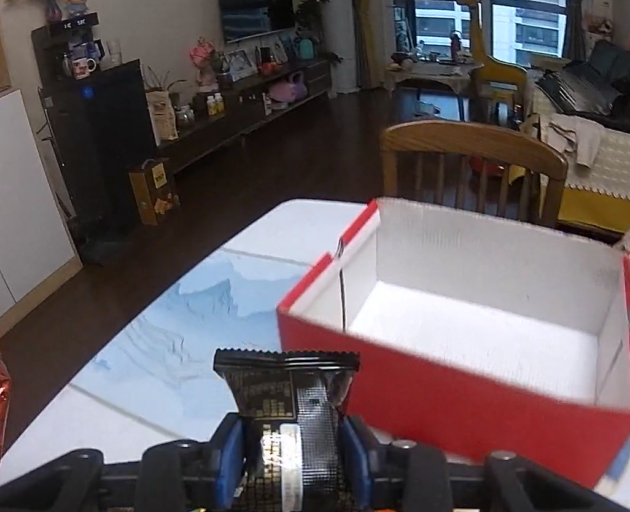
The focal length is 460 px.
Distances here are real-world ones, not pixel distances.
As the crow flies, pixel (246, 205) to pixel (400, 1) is 3.5m.
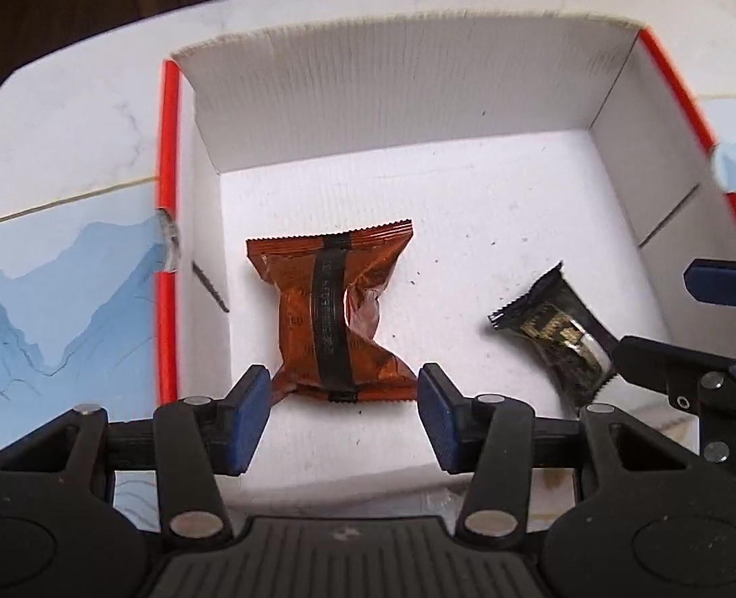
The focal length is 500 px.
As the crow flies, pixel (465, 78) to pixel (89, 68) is 0.3m.
